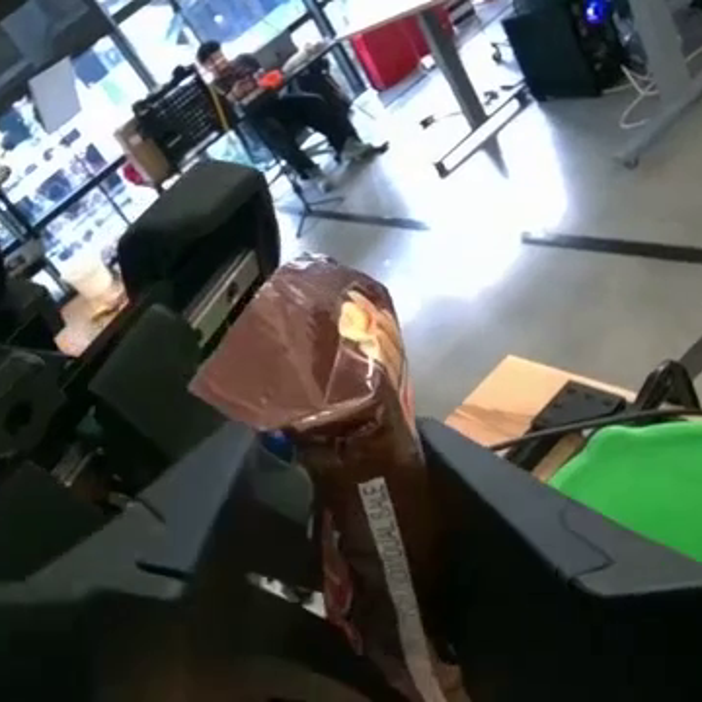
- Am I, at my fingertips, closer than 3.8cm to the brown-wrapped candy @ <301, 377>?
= yes
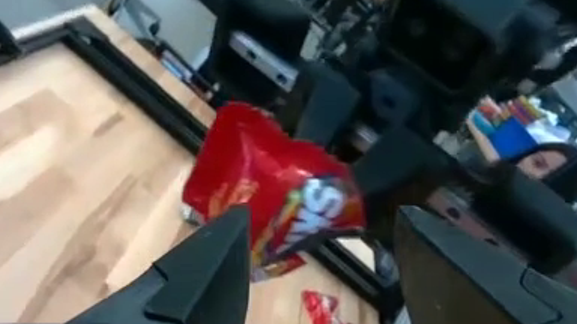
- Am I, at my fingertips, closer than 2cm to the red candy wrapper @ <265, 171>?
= no
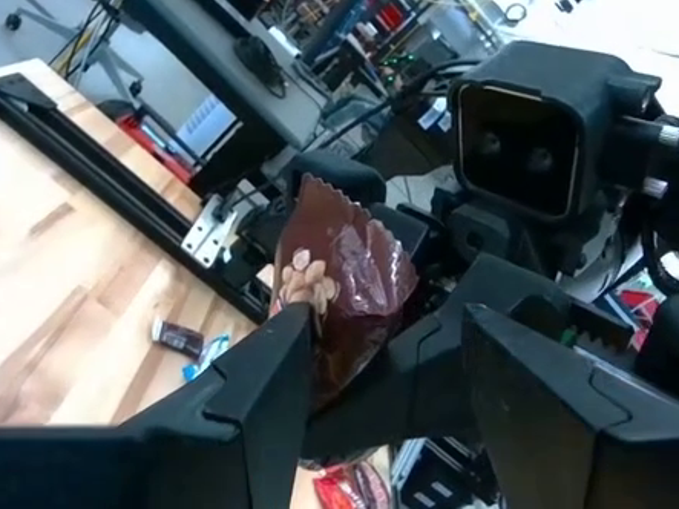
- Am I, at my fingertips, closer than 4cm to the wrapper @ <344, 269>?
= yes
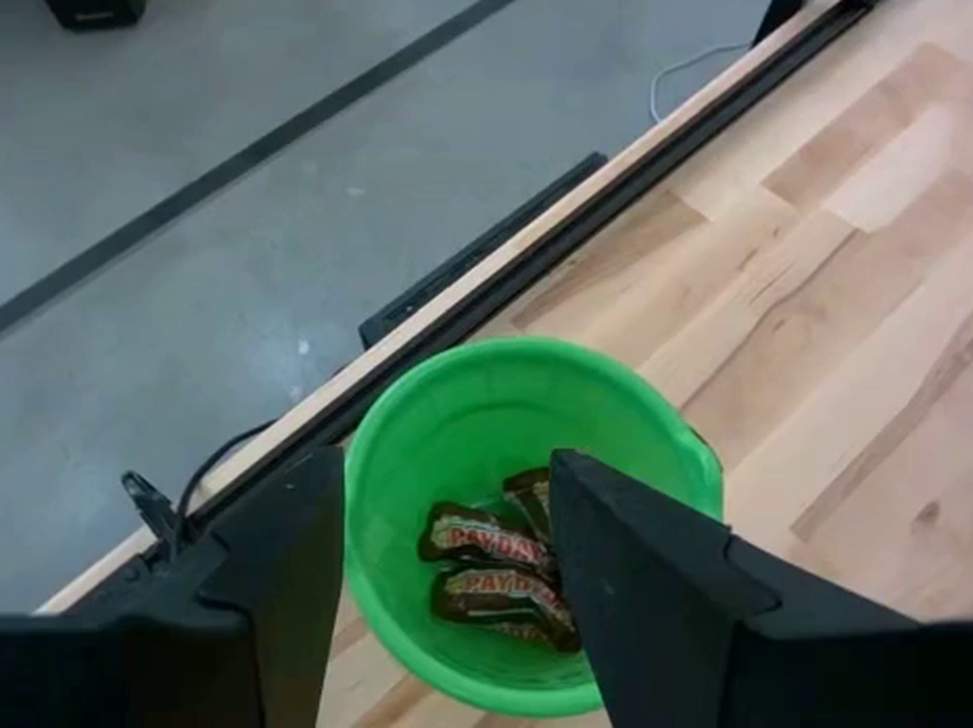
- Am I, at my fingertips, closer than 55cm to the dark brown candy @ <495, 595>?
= yes
